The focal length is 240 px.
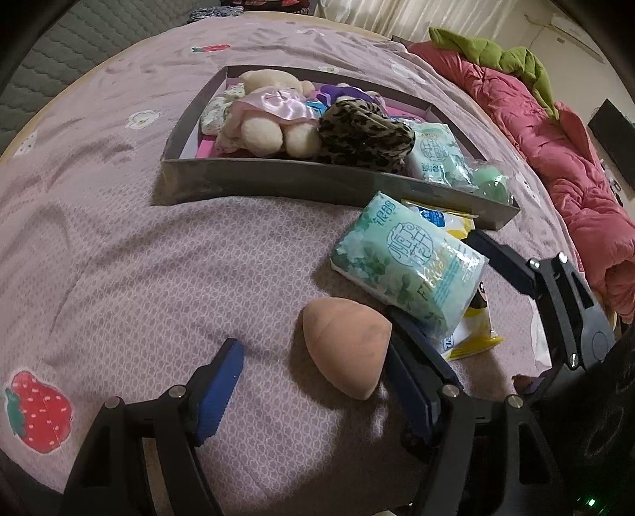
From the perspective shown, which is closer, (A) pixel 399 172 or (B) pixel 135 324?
(B) pixel 135 324

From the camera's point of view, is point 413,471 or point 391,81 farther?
point 391,81

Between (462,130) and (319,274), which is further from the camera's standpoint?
(462,130)

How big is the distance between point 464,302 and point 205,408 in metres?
0.123

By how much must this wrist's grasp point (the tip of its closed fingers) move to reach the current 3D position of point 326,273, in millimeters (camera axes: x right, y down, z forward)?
(6, -37, 5)

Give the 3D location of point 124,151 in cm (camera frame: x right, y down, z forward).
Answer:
(-16.6, -11.0, 14.3)

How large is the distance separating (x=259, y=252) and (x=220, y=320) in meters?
0.043

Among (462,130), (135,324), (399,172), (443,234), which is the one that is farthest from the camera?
(462,130)

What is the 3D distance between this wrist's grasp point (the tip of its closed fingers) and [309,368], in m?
0.020

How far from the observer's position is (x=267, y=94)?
0.118 metres

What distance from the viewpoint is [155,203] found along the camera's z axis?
0.127 meters

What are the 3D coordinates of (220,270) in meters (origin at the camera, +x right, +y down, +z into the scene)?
(-0.050, -0.004, 0.122)

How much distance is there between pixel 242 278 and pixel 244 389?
0.183 feet

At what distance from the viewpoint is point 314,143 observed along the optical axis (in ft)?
0.421

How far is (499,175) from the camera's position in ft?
0.564

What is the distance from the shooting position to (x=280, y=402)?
0.103m

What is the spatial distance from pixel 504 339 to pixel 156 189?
0.945 ft

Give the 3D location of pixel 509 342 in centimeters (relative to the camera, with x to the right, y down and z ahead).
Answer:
(16.4, 5.5, 15.1)

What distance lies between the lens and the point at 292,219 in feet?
0.460

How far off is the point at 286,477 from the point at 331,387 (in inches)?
2.08

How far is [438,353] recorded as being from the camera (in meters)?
0.097

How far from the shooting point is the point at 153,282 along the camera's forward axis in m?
0.107

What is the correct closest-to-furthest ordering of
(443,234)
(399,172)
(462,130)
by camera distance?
(443,234) < (399,172) < (462,130)

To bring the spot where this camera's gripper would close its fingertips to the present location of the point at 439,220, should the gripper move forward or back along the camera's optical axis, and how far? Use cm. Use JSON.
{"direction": "forward", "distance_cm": 2.0}

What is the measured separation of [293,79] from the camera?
145 mm

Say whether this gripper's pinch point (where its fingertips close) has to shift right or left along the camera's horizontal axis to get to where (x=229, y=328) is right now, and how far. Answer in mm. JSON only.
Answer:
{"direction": "left", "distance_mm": 42}

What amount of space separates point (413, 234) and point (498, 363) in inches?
4.97
